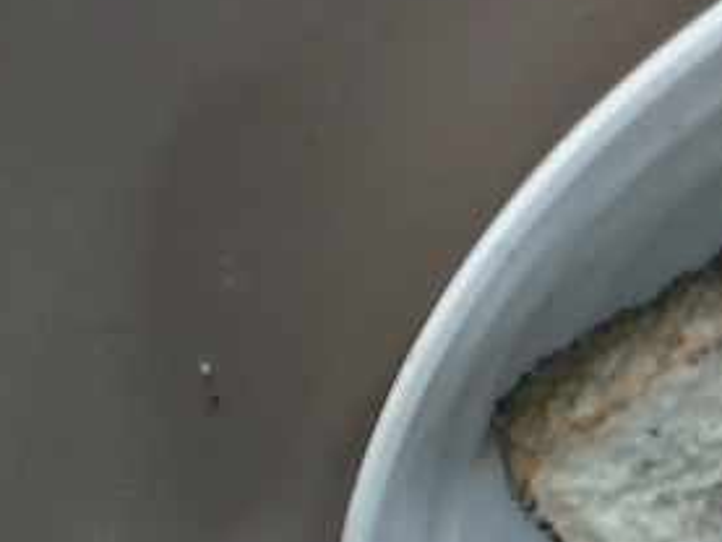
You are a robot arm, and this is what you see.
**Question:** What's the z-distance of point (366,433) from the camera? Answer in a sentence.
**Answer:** I'd estimate 17.0 cm.

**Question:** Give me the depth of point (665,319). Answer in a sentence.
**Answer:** Its depth is about 14.8 cm.

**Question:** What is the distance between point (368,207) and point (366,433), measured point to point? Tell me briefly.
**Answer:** Best guess: 3.4 cm.

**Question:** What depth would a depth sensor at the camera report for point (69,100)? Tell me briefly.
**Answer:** 14.6 cm, roughly.

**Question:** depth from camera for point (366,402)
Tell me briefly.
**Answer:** Close to 16.8 cm.

